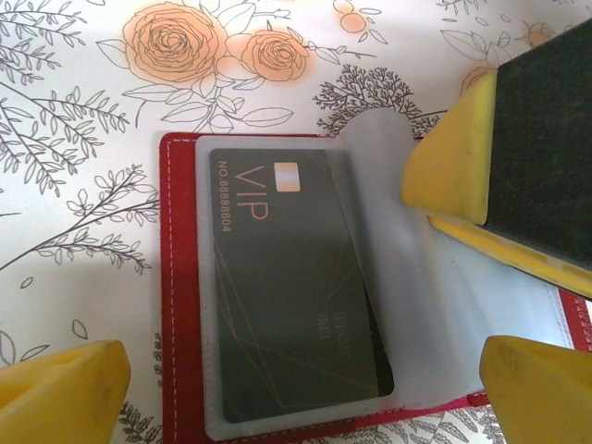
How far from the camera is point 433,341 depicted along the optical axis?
4.73 inches

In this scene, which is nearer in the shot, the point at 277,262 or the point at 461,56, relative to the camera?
the point at 277,262

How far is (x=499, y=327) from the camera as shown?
13.3 cm

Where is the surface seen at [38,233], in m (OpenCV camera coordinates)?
(-0.084, 0.004, 0.115)

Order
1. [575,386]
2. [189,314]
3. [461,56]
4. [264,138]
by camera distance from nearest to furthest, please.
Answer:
1. [575,386]
2. [189,314]
3. [264,138]
4. [461,56]

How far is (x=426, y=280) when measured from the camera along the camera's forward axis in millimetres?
123

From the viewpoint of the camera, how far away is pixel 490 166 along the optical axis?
75mm

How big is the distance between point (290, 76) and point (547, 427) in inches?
5.52

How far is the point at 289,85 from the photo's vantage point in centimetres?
14.9

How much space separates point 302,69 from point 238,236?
0.265ft

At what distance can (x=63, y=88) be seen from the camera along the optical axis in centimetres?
13.0

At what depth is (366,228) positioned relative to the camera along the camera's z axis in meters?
0.127

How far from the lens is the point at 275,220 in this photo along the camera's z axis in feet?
0.397

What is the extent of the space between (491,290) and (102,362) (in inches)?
5.11

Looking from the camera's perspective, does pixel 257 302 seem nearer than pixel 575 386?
No

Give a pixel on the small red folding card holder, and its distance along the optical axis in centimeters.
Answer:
(178,297), 11.4 centimeters

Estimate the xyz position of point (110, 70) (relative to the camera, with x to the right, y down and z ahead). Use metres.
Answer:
(-0.072, -0.058, 0.136)

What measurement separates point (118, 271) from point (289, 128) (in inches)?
3.21
